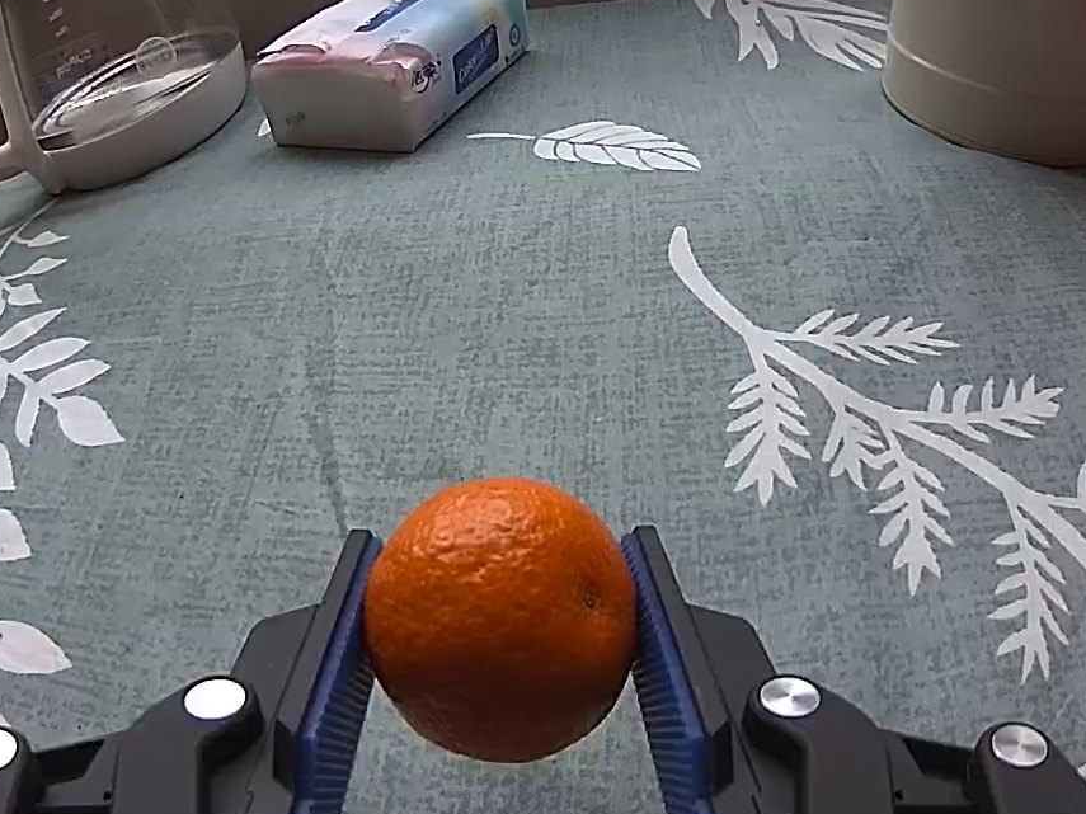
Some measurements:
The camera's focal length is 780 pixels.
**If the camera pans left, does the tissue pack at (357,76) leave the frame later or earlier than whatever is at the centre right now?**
later

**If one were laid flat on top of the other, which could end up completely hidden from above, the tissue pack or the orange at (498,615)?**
the orange

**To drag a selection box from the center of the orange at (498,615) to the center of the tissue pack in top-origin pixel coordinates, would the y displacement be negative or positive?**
negative

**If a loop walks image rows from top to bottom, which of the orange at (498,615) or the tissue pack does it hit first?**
the tissue pack

